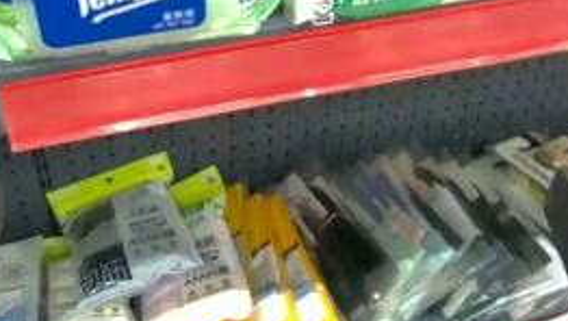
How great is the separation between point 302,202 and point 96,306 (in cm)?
28.3

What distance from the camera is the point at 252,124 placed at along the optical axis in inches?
34.63

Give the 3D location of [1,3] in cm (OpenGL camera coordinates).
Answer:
(-15.4, 8.6, -38.1)

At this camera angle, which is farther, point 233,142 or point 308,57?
point 233,142

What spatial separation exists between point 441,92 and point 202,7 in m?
0.590

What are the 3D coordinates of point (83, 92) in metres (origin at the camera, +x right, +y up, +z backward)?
(-0.119, 0.040, -0.415)

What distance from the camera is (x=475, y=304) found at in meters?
0.785

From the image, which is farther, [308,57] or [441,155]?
[441,155]

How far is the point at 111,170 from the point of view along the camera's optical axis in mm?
840

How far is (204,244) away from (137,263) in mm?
83

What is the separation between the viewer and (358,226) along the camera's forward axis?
0.827 m

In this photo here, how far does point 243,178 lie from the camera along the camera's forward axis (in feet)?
2.997

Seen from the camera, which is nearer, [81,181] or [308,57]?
[308,57]

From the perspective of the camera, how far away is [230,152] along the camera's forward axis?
0.891 meters

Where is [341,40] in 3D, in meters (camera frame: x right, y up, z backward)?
(0.035, 0.075, -0.459)

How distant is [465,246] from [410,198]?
0.093m

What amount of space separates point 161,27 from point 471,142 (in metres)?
0.682

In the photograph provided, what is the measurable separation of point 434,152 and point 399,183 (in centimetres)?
10.6

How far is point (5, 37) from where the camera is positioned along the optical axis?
1.329 feet

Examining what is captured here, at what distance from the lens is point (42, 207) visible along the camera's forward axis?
0.856m

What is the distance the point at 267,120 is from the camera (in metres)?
0.879
